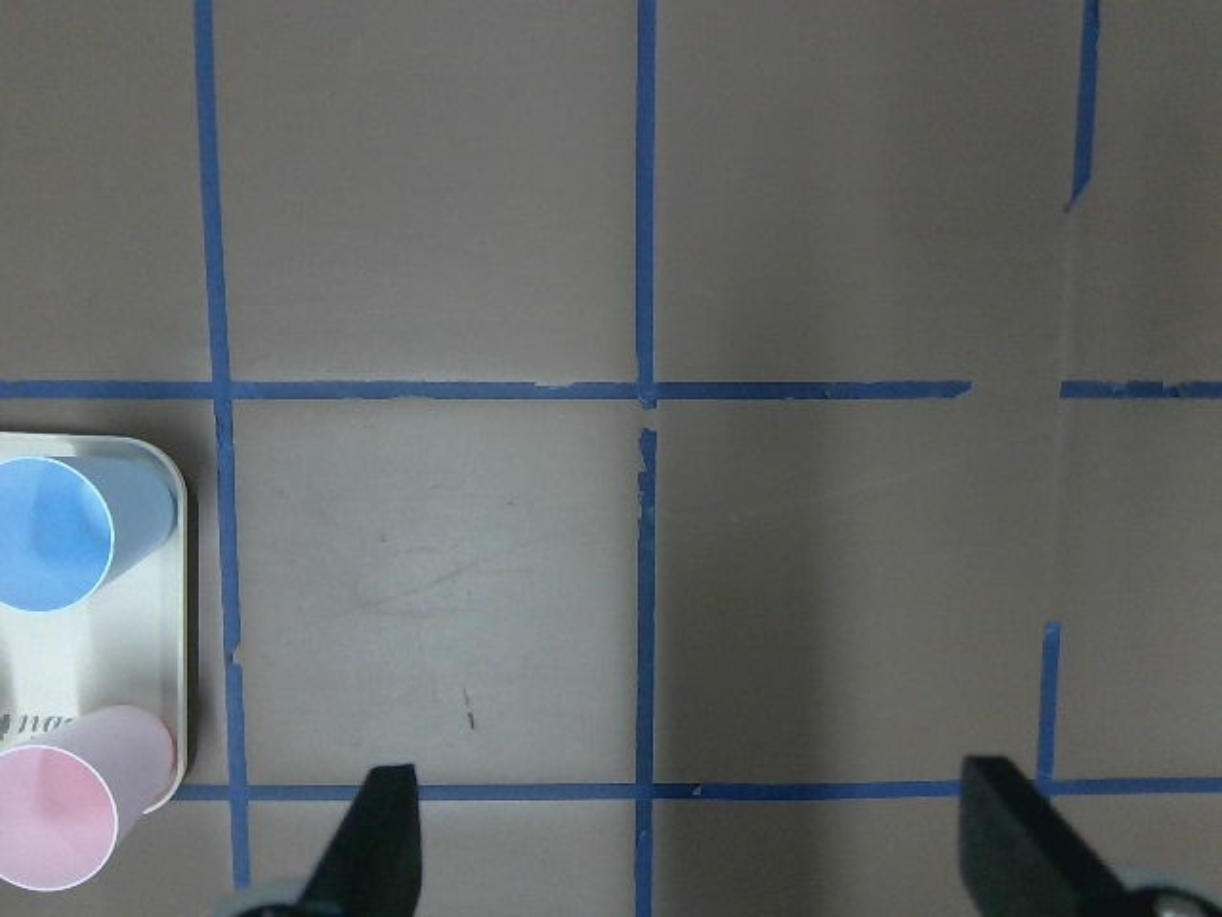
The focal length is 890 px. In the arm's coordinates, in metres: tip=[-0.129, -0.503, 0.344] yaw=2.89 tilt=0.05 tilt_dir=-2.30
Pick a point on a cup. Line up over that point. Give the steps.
Cup: pixel (125, 746)
Where the gripper would land: (628, 520)
Offset right in the picture ≈ -0.273 m
Offset up in the picture ≈ -0.110 m
Picture right, in the arm's axes = (cos(yaw), sin(yaw)) = (cos(2.89), sin(2.89)) = (-0.969, 0.249)
Picture up, in the arm's axes = (-sin(yaw), cos(yaw)) = (-0.249, -0.969)
Move = offset right × picture right + offset up × picture up = -0.273 × (-0.969, 0.249) + (-0.110) × (-0.249, -0.969) = (0.292, 0.039) m
Goal = tip + move = (-0.129, -0.503) + (0.292, 0.039) = (0.163, -0.464) m
Distance to move = √(0.292² + 0.039²) = 0.295 m
Lined up before the move (within 0.02 m)? 0.295 ≥ 0.02, so no
